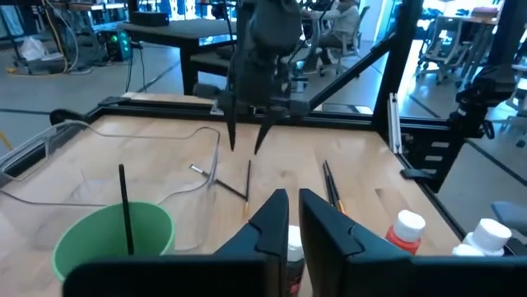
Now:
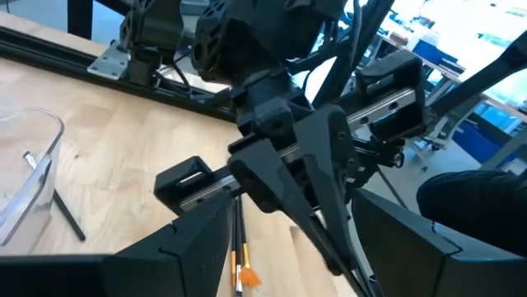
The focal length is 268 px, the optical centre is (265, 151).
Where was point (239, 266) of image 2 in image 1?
hidden
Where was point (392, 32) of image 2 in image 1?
[473, 9]
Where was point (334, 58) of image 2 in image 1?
[387, 53]
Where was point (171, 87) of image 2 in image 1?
[265, 111]
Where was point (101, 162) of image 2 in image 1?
[234, 163]
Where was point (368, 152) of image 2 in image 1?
[450, 128]
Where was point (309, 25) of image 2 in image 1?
moved
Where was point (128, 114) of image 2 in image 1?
[241, 134]
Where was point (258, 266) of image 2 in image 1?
[352, 212]
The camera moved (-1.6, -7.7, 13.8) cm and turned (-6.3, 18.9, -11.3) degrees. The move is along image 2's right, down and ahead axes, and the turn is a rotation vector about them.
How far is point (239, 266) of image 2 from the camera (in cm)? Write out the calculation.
Same point in image 1: hidden, so can't triangulate
Depth ≈ 30.7 cm
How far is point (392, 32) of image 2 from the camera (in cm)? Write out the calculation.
Same point in image 1: (473, 9)
Lens distortion: small
Corrected for the turn = (473, 9) rotated by (6.3, -18.9, 11.3) degrees = (385, 31)
Disparity in x = 385 - 392 = -7 px, too small to triangulate
Depth ≈ 410.6 cm
